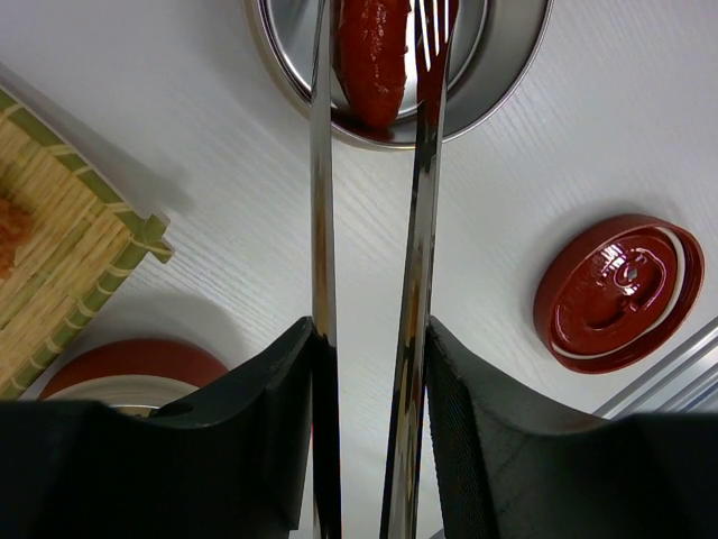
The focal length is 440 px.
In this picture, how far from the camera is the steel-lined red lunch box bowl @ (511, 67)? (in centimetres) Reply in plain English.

Along the camera's viewing axis, the steel-lined red lunch box bowl @ (511, 67) is 19.6 centimetres out.

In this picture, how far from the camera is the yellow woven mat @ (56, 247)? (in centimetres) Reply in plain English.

Along the camera's viewing axis, the yellow woven mat @ (56, 247) is 20.4 centimetres out.

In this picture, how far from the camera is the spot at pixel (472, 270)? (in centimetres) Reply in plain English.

Along the camera's viewing axis, the spot at pixel (472, 270) is 27.4 centimetres out.

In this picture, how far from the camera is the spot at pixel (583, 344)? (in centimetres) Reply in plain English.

Along the camera's viewing axis, the spot at pixel (583, 344) is 31.2 centimetres out.

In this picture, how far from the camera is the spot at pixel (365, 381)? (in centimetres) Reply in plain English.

Along the camera's viewing axis, the spot at pixel (365, 381) is 29.4 centimetres out.

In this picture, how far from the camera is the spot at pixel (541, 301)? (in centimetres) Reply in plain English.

Along the camera's viewing axis, the spot at pixel (541, 301) is 29.0 centimetres out.

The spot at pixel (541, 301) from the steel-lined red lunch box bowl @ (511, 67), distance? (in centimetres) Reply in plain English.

The steel-lined red lunch box bowl @ (511, 67) lies at a distance from the spot at pixel (541, 301) of about 15.5 centimetres.

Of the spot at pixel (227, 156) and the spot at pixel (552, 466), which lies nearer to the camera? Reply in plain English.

Between the spot at pixel (227, 156) and the spot at pixel (552, 466), the one that comes first in depth is the spot at pixel (552, 466).

